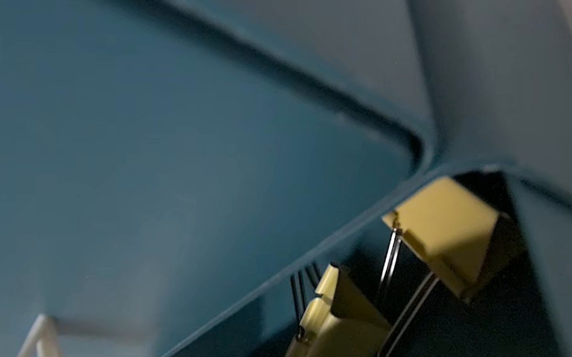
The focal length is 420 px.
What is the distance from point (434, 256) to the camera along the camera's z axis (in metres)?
0.124

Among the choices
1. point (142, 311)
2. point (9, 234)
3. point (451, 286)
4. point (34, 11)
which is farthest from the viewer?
point (451, 286)

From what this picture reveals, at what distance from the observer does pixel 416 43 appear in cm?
5.8

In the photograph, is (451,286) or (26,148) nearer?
(26,148)

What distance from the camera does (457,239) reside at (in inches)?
4.71

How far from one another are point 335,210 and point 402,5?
0.028m

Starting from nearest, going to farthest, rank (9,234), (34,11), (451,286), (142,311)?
(34,11)
(9,234)
(142,311)
(451,286)

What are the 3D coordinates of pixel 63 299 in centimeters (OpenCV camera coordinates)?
(-4.5, 2.4, 8.9)

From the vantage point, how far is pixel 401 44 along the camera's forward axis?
5.5cm

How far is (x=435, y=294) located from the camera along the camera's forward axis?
5.28 inches

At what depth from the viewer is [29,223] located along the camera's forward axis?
6.4 cm

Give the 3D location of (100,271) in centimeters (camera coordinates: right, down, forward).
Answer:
(-3.3, 1.6, 7.7)

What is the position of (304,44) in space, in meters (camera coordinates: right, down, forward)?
(0.002, -0.012, 0.044)

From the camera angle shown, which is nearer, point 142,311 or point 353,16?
point 353,16

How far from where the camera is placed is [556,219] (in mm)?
63

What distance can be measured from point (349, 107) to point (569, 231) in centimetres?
4.5

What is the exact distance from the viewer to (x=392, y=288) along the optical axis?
0.493 feet

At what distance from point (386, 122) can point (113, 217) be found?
0.040m

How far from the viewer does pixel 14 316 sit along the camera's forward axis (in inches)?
3.80

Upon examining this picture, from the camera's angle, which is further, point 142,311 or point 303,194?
point 142,311

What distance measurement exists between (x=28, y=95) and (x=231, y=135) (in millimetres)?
20

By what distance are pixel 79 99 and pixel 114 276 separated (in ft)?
0.144
